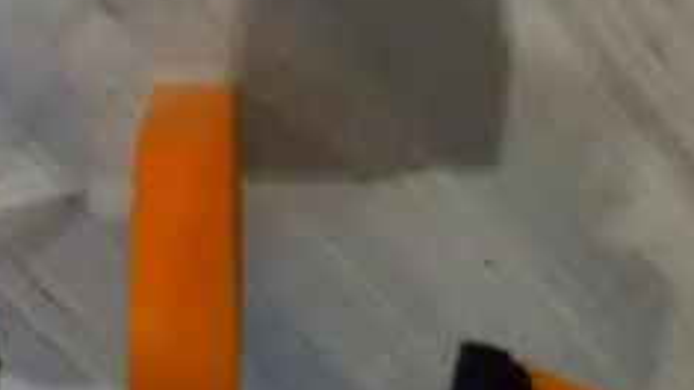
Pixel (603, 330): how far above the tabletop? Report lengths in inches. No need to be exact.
approx. 0 inches

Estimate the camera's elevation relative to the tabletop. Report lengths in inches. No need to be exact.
approx. 10 inches

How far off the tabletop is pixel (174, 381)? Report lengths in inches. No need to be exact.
approx. 3 inches

